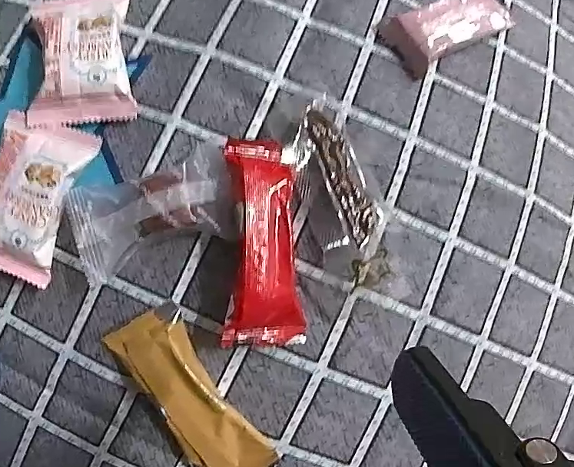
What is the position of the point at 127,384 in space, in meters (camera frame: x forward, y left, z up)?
(0.210, 0.073, -0.073)

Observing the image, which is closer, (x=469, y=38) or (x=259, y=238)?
(x=259, y=238)

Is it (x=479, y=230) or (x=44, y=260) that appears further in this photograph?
(x=479, y=230)

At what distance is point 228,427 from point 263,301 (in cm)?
6.1

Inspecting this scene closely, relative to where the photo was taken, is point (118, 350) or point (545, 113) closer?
point (118, 350)

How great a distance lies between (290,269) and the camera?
206 mm

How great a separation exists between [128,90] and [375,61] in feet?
0.43

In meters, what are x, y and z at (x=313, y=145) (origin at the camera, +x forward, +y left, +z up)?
(0.220, -0.013, 0.041)

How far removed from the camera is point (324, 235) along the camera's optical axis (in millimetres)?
216

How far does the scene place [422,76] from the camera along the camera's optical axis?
24.4 centimetres

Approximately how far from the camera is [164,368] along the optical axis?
20.0 centimetres

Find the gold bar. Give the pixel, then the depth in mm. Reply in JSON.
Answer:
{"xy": [189, 398], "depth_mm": 201}

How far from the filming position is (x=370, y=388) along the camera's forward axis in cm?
22.3

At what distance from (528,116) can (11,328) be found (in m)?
0.31

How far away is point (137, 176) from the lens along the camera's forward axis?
0.22m

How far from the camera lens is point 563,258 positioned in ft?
0.80

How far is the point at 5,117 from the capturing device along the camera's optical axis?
22.0 centimetres

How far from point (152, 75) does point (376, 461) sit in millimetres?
229
